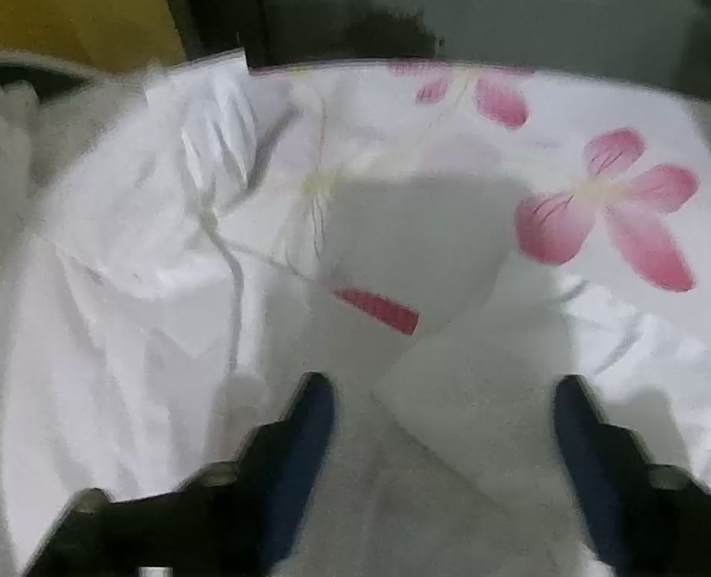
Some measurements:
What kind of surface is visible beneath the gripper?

The surface is covered with white fabric, part of which bears a pink floral print.

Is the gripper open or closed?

The gripper is open.

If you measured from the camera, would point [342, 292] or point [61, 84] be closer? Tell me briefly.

Of point [342, 292] and point [61, 84], the one in front from the camera's view is point [342, 292].

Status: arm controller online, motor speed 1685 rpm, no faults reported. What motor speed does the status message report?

The status message reports a motor speed of 1685 rpm.

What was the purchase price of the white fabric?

The purchase price of the white fabric cannot be determined from the photo.

